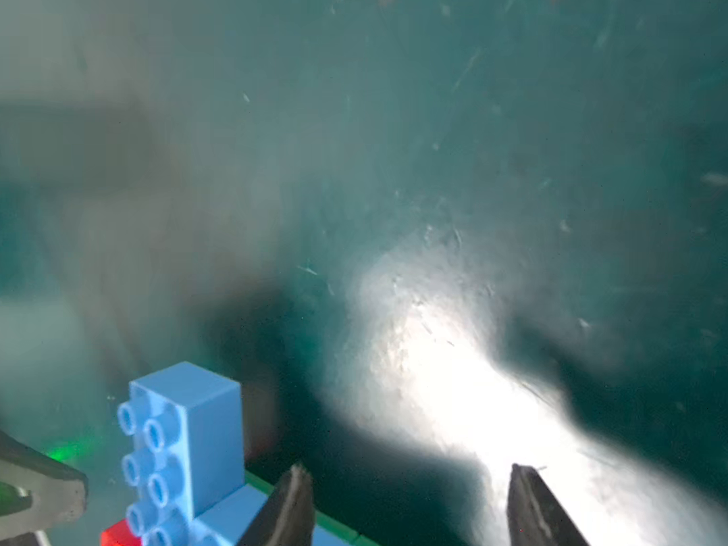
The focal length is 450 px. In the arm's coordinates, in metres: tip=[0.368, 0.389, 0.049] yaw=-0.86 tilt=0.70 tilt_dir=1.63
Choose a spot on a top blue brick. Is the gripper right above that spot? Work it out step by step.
Top blue brick: pixel (182, 413)
Where the gripper would land: (485, 431)
Offset right in the image ≈ -0.073 m
Offset up in the image ≈ 0.003 m
Image right, in the arm's axes = (cos(yaw), sin(yaw)) = (cos(-0.86), sin(-0.86)) = (0.652, -0.758)
Image up, in the arm's axes = (-sin(yaw), cos(yaw)) = (0.758, 0.652)
Move = offset right · image right + offset up · image up = -0.073 · (0.652, -0.758) + 0.003 · (0.758, 0.652) = (-0.045, 0.057) m
Target = tip + move = (0.368, 0.389) + (-0.045, 0.057) = (0.323, 0.446) m
Distance to move = √((-0.045)² + 0.057²) = 0.073 m
Lined up (within 0.02 m)? 0.073 ≥ 0.02, so no
